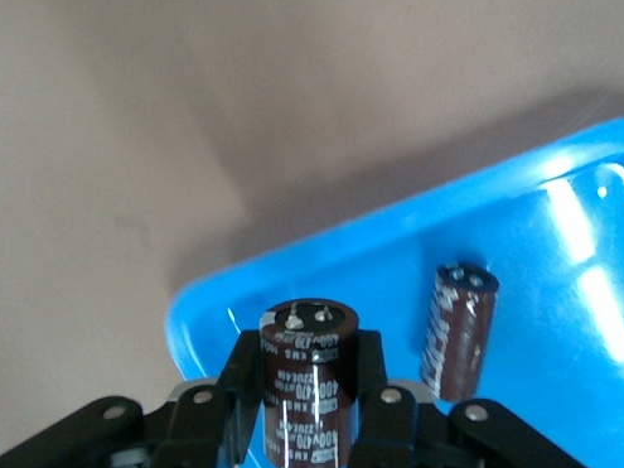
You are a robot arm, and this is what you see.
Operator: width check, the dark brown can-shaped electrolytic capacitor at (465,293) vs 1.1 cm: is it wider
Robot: yes
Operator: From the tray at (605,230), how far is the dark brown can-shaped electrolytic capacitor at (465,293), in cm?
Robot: approx. 7.5 cm
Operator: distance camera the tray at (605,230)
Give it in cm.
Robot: approx. 22.6 cm
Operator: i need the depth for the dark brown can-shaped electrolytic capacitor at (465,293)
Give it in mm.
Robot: approx. 214 mm
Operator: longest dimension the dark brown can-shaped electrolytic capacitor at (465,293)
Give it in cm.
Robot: approx. 6.4 cm
